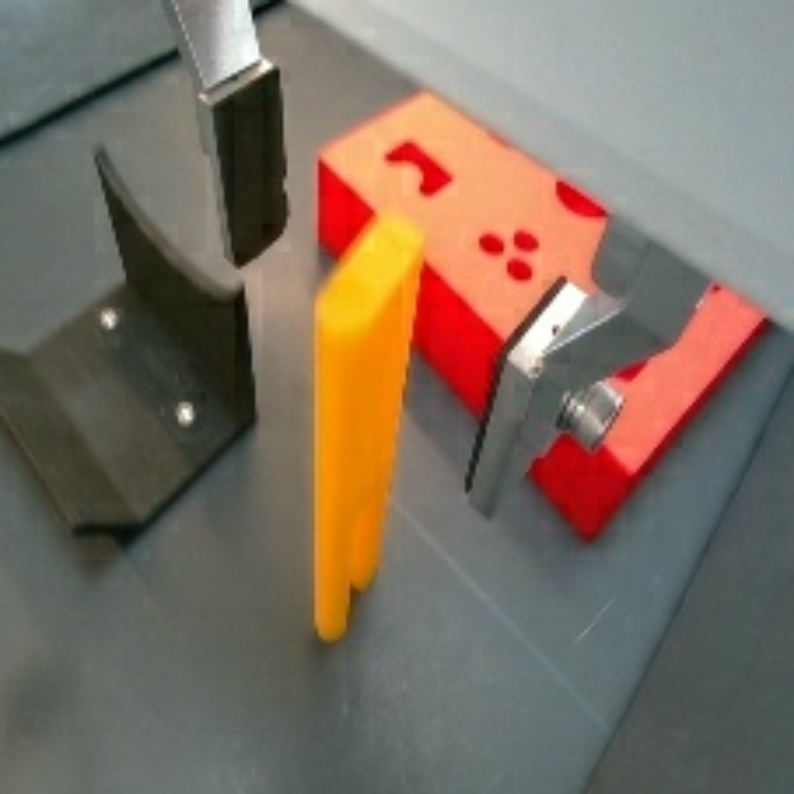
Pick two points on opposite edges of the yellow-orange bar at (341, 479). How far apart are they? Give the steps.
Physical size ≈ 14.7 cm
Opposite edges: (320, 634), (377, 225)
Size in the image = √((377 - 320)² + (634 - 225)²) = 413 px
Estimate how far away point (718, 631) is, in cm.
23.7
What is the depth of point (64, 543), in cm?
27.1
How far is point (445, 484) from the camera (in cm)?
29.4
